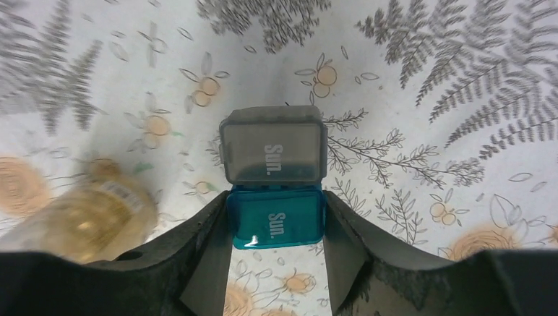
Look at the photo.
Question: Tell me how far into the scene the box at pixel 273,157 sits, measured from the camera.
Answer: 11.7 cm

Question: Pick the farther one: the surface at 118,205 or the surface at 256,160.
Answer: the surface at 118,205

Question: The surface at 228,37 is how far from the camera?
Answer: 15.5 cm

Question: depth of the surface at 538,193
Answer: 18.3 cm

